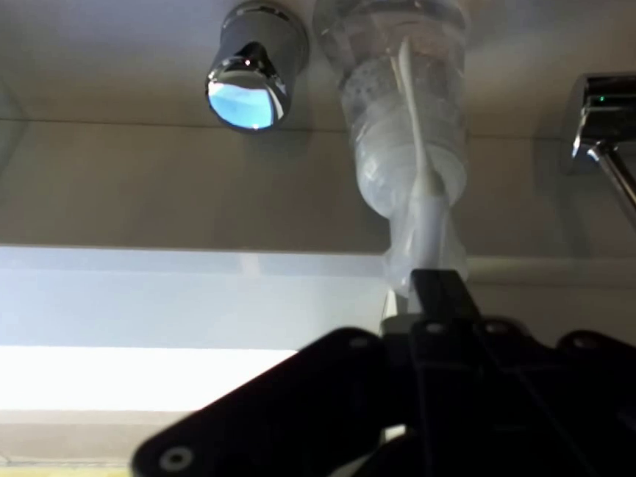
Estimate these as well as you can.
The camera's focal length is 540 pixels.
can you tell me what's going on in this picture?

a black gripper is reaching up to the white top of a clear pump bottle, with shiny chrome fittings on either side against a grey-beige surface.

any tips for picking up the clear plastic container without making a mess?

grip the body gently, don't press the top

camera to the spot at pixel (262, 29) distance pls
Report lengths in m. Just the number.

0.27

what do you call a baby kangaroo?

a joey

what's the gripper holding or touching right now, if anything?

looks like the top of a pump bottle

